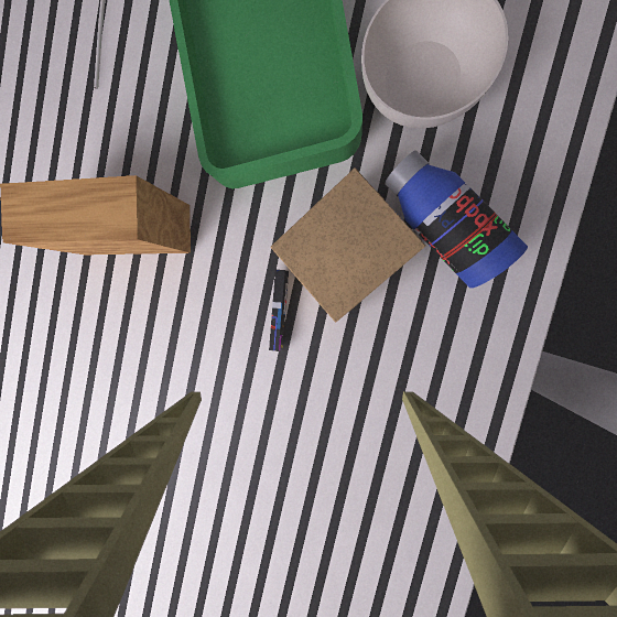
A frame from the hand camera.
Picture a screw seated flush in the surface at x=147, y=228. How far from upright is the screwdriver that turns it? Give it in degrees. Around 90 degrees.
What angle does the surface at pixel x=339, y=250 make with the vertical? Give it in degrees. Around 90 degrees.
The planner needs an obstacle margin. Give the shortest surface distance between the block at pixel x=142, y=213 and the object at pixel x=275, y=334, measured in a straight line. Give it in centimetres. Around 9 cm.
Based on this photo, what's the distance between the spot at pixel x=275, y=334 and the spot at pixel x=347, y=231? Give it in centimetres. Around 10 cm.
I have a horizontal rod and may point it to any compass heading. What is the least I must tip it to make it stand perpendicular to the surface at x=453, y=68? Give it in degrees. Around 90 degrees.
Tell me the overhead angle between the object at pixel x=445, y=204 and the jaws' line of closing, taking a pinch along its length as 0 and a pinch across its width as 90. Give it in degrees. Around 47 degrees.
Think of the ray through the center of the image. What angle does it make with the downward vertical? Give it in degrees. Around 9 degrees.
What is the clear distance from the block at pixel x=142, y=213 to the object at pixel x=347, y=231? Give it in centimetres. Around 9 cm.
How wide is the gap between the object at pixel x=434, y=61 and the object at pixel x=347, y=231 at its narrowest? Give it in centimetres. Around 5 cm.
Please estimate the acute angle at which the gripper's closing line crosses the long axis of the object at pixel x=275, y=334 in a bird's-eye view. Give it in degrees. Around 85 degrees.
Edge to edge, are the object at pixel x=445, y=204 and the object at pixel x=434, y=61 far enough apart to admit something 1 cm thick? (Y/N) Y.
